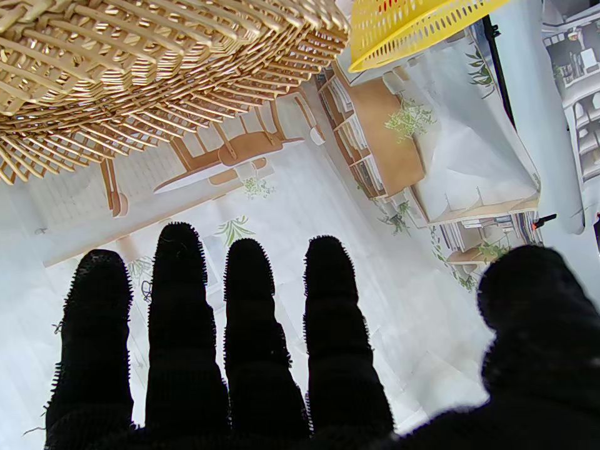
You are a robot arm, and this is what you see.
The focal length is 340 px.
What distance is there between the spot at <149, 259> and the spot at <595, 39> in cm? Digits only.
294.9
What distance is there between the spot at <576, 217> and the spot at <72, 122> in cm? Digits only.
238.2
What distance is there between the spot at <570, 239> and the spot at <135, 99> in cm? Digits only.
221.5
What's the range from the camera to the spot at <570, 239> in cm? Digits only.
190.6
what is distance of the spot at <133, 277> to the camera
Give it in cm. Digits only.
61.6
